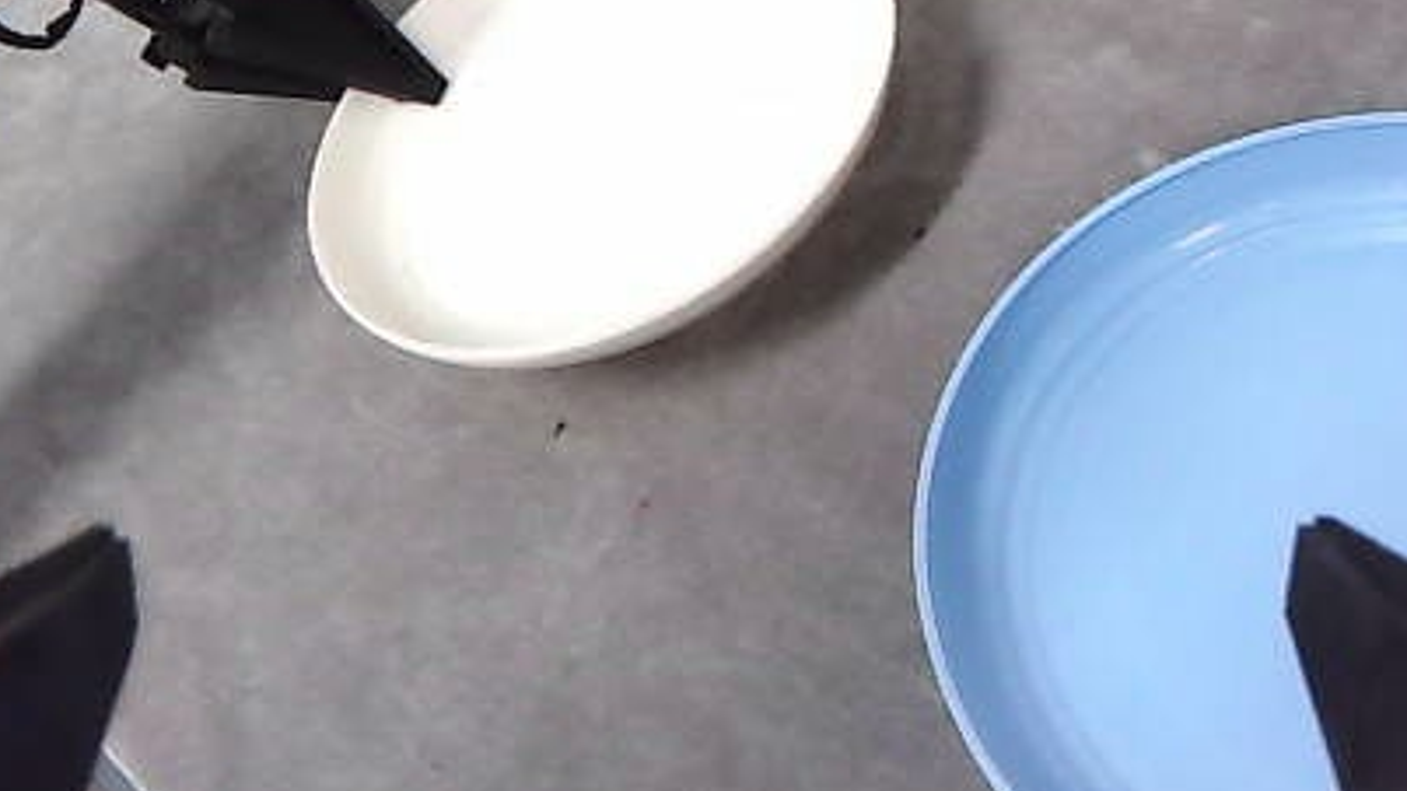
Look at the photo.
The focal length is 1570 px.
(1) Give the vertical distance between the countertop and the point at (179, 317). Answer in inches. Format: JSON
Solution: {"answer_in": 0.0}
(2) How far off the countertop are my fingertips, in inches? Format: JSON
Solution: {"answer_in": 9.9}
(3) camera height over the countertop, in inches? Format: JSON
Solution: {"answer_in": 14.1}
